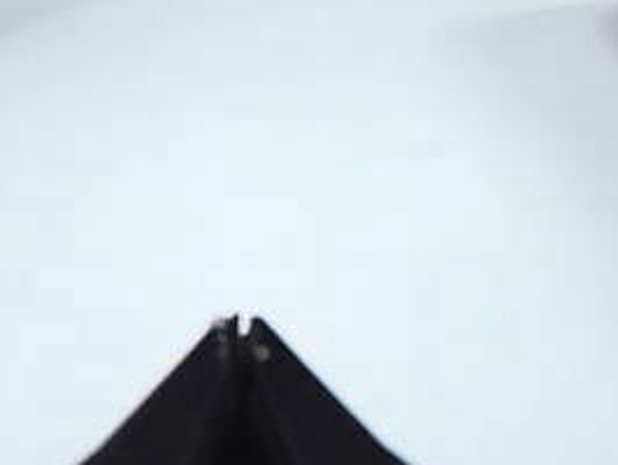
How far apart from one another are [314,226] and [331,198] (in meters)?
0.015

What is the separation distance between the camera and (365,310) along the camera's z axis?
29.6 cm

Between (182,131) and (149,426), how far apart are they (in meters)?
0.275

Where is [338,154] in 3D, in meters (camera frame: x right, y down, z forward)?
(0.010, -0.027, 0.359)

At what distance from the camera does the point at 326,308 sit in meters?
0.297

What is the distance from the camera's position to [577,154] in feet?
1.176

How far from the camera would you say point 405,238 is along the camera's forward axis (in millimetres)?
322

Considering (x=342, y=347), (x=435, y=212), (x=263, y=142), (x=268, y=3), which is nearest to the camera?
(x=342, y=347)

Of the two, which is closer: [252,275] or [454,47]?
[252,275]

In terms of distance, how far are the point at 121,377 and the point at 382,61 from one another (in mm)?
188

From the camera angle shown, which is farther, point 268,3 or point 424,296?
point 268,3

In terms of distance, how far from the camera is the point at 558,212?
33.2 centimetres

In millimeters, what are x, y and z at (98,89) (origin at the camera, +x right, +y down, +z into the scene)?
(-80, -54, 394)

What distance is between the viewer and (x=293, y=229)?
1.066ft

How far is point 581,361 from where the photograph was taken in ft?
0.924

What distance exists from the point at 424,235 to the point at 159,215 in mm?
82

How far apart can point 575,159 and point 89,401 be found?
0.181 m

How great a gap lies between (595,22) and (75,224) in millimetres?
236

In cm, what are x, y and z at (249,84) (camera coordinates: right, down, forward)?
(-2.2, -5.6, 39.5)

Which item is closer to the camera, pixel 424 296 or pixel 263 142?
pixel 424 296

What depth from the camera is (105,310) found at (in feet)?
0.967

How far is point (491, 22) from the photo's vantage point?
0.438 m

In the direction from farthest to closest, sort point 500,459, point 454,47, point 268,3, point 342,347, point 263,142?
1. point 268,3
2. point 454,47
3. point 263,142
4. point 342,347
5. point 500,459
